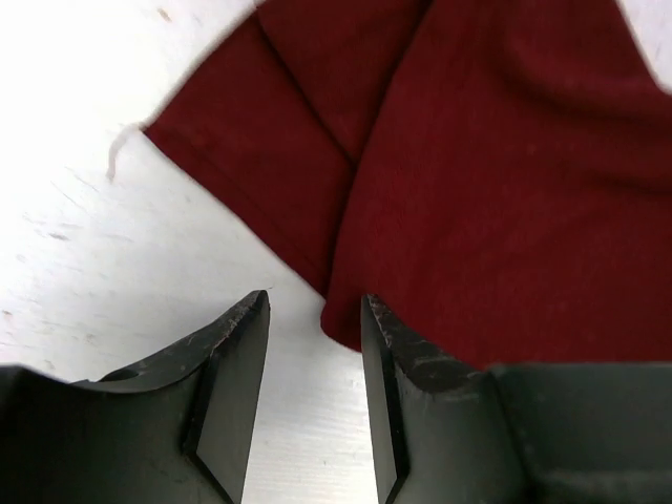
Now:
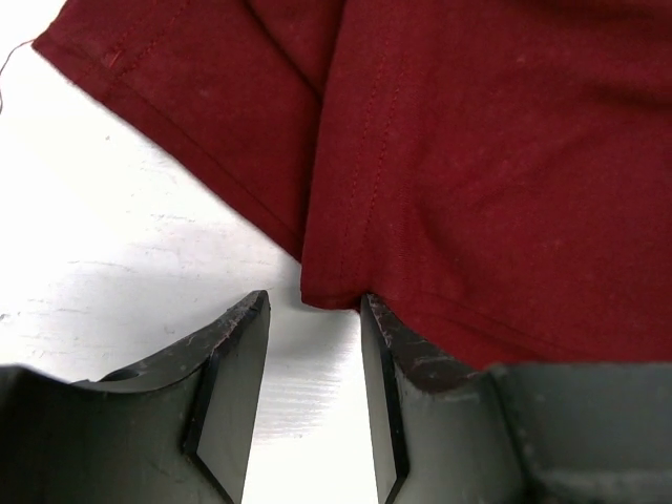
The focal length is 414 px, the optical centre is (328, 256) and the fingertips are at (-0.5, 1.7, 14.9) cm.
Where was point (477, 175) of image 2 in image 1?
[489, 243]
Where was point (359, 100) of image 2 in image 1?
[387, 174]
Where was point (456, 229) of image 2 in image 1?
[468, 289]
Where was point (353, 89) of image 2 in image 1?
[382, 165]
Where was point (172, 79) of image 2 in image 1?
[243, 156]
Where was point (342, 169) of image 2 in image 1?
[366, 227]
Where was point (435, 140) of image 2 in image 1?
[451, 212]
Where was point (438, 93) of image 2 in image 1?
[457, 175]
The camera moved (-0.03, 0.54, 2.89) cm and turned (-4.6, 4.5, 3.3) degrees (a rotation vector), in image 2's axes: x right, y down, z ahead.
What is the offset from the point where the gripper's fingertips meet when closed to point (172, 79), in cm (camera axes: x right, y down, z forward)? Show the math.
In image 1: (243, 156)
Lens distortion: small
Corrected for the turn = (243, 156) rotated by (4.6, -4.5, -3.3) degrees = (199, 124)
Shift in y = 124 - 79 = 45 px
Pixels from centre = 124 - 256 = -132 px
Depth = (focal length * move down - pixels from centre * move ahead) / shift = (414 * 0.54 - (-132) * 2.89) / 45 = (223.56 - (-381.48)) / 45 = 605.04 / 45 = 13.4 cm
Right of the camera = (x - centre x) * depth / focal length = (172 - 328) * 13.4 / 414 = -5.0 cm
Down from the camera = (y - centre y) * depth / focal length = (79 - 256) * 13.4 / 414 = -5.7 cm
From the fingertips = (right, down, depth) - fingertips = (-5.0, -5.7, 13.4) - (-0.5, 1.7, 14.9) = (-4.5, -7.4, -1.5) cm
Between the fingers? no
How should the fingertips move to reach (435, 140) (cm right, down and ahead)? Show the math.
In image 1: (451, 212)
Lens distortion: small
Corrected for the turn = (451, 212) rotated by (4.6, -4.5, -3.3) degrees = (414, 173)
Shift in y = 173 - 140 = 33 px
Pixels from centre = 173 - 256 = -83 px
Depth = (focal length * move down - pixels from centre * move ahead) / shift = (414 * 0.54 - (-83) * 2.89) / 33 = (223.56 - (-239.87)) / 33 = 463.43 / 33 = 14.0 cm
Right of the camera = (x - centre x) * depth / focal length = (435 - 328) * 14.0 / 414 = 3.6 cm
Down from the camera = (y - centre y) * depth / focal length = (140 - 256) * 14.0 / 414 = -3.9 cm
From the fingertips = (right, down, depth) - fingertips = (3.6, -3.9, 14.0) - (-0.5, 1.7, 14.9) = (4.1, -5.6, -0.9) cm
Between the fingers? no
